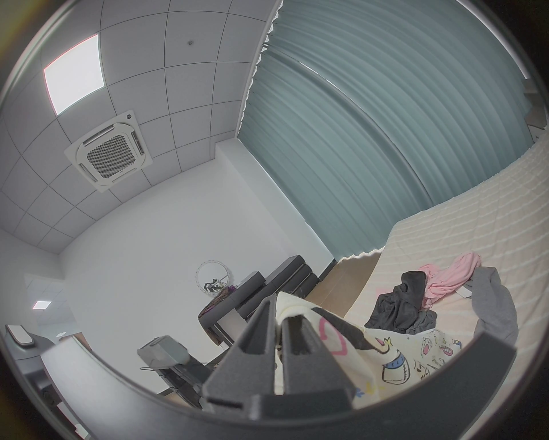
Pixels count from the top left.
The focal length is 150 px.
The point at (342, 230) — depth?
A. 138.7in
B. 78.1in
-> B
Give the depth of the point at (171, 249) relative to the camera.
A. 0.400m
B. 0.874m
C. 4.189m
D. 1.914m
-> D
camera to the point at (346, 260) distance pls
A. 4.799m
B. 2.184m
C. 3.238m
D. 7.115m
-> B
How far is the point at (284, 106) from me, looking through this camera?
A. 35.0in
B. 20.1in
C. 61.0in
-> C
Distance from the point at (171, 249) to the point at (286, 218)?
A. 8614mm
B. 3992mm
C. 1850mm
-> C
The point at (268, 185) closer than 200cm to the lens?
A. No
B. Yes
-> A
